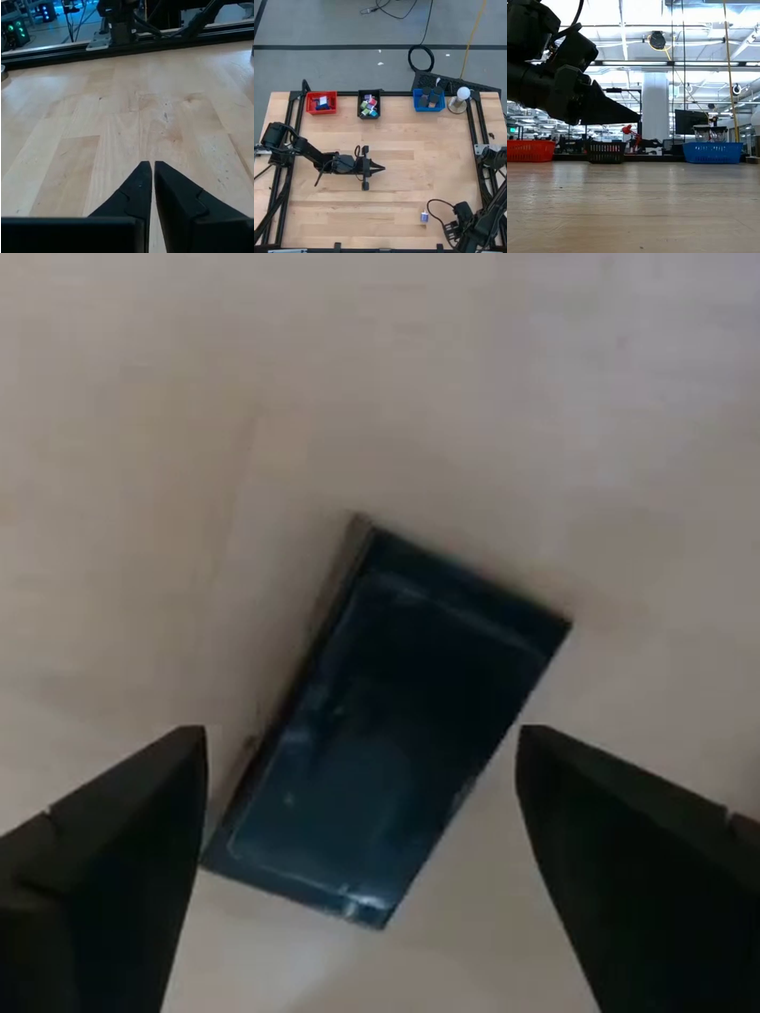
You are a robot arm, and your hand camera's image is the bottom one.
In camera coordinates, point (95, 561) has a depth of 11 centimetres.
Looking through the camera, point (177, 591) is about 11 centimetres away.
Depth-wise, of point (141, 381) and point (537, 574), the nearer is point (141, 381).
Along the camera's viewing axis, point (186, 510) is 11 centimetres out.
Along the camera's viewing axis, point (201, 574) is 11 centimetres out.
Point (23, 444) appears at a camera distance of 10 centimetres.
